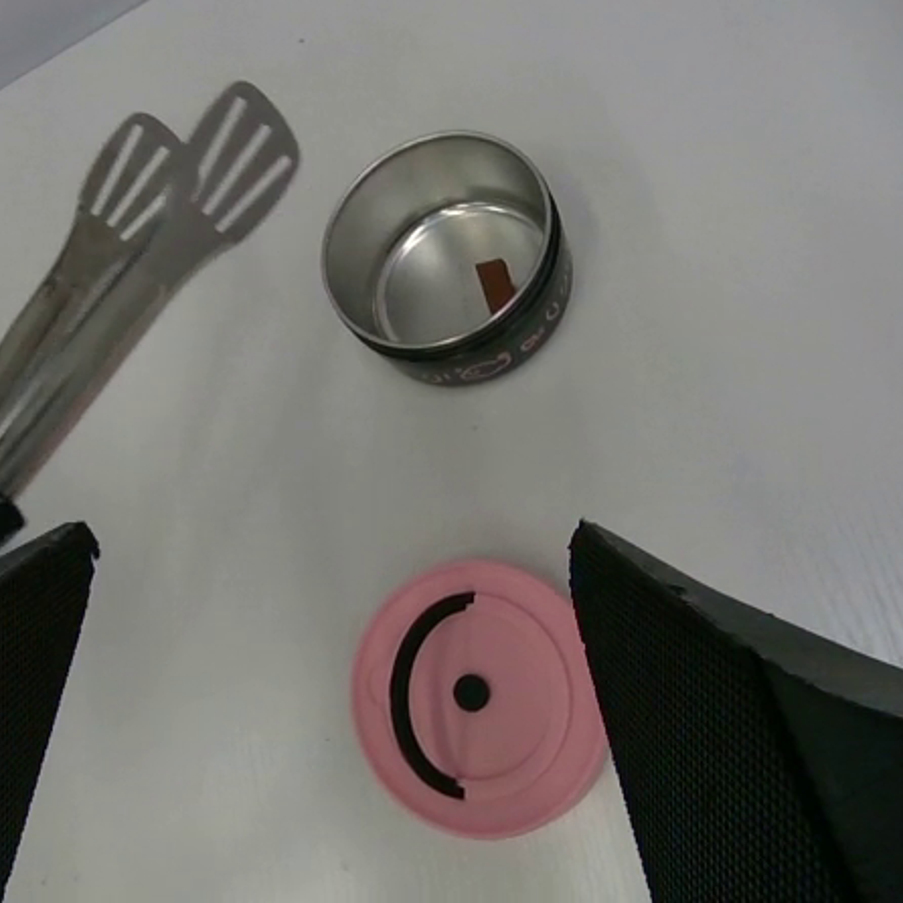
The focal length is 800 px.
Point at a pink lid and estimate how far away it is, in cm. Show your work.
Pixel: (476, 715)
Endpoints: (439, 568), (507, 837)
Apparent size = √((507 - 439)² + (837 - 568)²) = 277 px
Physical size ≈ 12.0 cm
Distance from the camera = focal length × physical size / apparent size = 800 × 12.0 / 277 = 34.7 cm
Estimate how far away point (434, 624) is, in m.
0.375
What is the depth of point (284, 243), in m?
0.509
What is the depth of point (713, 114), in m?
0.410
